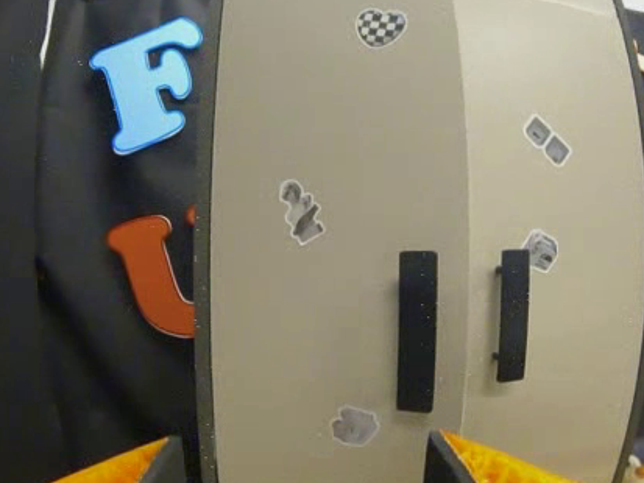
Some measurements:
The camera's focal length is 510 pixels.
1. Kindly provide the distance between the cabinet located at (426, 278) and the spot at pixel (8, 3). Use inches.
39.0 inches
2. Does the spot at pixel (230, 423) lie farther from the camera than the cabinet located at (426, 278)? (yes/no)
yes
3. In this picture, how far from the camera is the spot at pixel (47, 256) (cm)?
100.2 centimetres
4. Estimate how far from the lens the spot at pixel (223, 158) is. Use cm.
46.1 centimetres
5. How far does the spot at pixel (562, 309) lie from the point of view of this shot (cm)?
45.0 centimetres
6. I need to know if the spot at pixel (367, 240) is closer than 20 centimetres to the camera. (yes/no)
no
